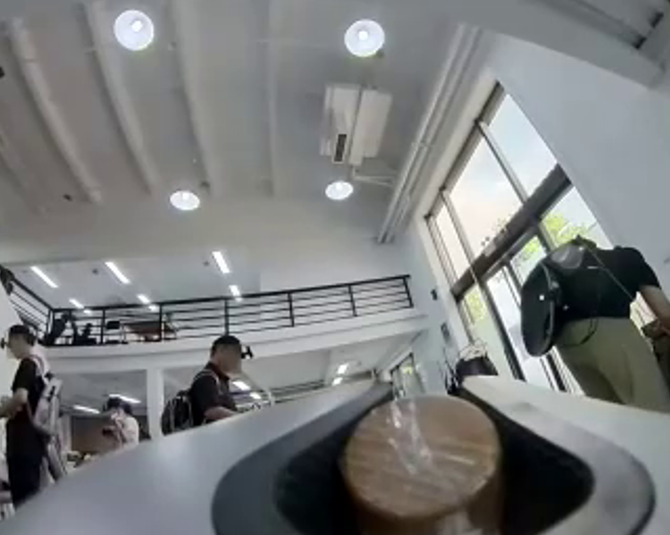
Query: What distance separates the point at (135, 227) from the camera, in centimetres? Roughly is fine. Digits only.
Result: 651
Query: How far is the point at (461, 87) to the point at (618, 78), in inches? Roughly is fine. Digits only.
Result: 109
